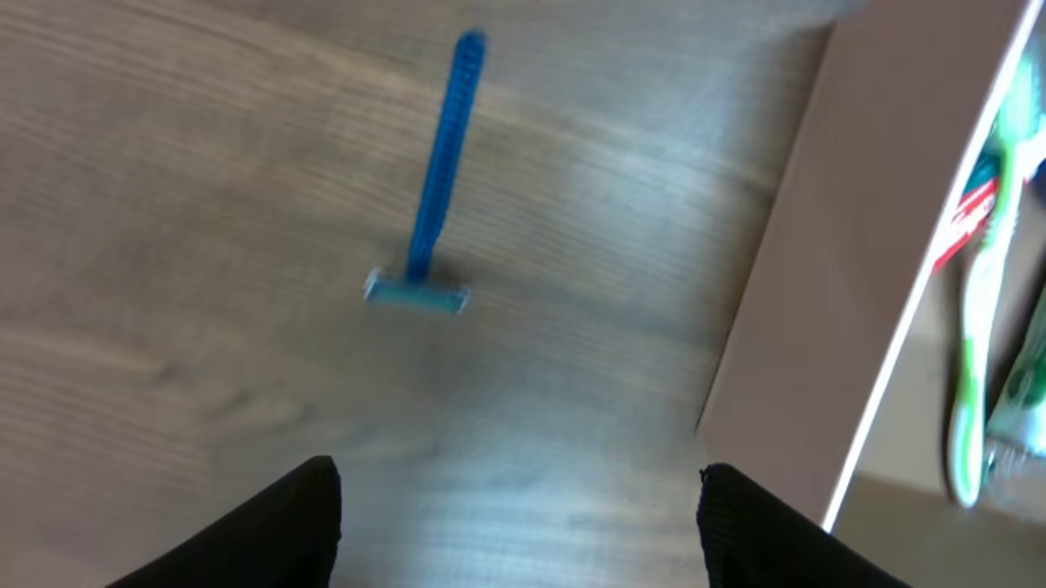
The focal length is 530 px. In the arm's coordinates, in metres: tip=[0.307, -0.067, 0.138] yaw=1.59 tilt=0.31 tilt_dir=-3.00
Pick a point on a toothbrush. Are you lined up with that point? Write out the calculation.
Toothbrush: at (1015, 129)
Going straight down, the gripper lands at: (534, 323)
Gap right in the image ≈ 0.169 m
Gap up in the image ≈ 0.079 m
Image right, in the arm's axes = (cos(yaw), sin(yaw)) = (cos(1.59), sin(1.59)) = (-0.019, 1.000)
Image up, in the arm's axes = (-sin(yaw), cos(yaw)) = (-1.000, -0.019)
Move = gap right * image right + gap up * image up = 0.169 * (-0.019, 1.000) + 0.079 * (-1.000, -0.019) = (-0.082, 0.167) m
Target = tip + move = (0.307, -0.067) + (-0.082, 0.167) = (0.225, 0.100) m
Distance to move = sqrt((-0.082)^2 + 0.167^2) = 0.186 m
Lined up (within 0.02 m)? 0.186 >= 0.02, so no
